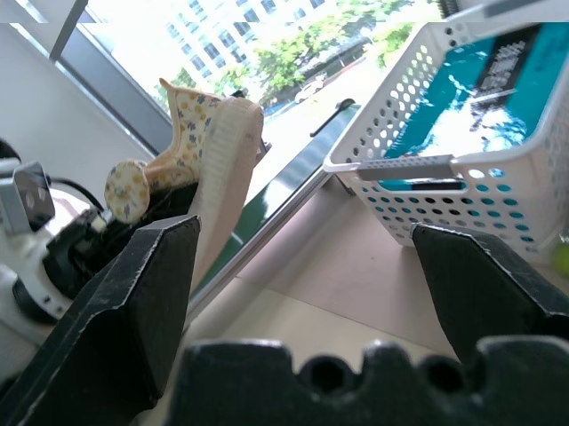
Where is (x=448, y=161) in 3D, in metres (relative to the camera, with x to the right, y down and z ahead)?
(0.105, -0.033, 0.220)

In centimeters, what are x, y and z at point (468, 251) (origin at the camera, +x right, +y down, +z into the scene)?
(4.0, 0.8, 7.5)

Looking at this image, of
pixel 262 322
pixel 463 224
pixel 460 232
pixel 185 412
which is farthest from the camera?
pixel 262 322

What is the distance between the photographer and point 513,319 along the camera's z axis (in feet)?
0.210

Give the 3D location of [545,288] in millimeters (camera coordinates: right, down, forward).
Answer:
(47, 13, 63)

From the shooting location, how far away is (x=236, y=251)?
0.420 meters

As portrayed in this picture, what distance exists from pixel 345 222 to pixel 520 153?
25.9 cm

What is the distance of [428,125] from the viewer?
0.360m

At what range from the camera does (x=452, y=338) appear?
8.5cm

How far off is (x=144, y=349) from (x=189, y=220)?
0.132 ft

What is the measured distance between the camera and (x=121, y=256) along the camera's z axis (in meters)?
0.070

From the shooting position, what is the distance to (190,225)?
0.096m

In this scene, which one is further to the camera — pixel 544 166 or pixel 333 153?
pixel 333 153

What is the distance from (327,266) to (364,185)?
0.424 feet

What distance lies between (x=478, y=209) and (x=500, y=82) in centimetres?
15.1

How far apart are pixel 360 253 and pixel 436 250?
0.303 metres

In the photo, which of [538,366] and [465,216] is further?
[465,216]

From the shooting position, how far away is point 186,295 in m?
0.090

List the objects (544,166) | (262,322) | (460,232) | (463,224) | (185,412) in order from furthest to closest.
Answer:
(262,322) → (463,224) → (544,166) → (460,232) → (185,412)

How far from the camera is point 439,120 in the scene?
0.354m

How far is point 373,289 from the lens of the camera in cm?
34.2

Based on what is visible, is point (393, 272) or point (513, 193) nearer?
point (513, 193)

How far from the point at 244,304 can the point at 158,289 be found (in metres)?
0.399
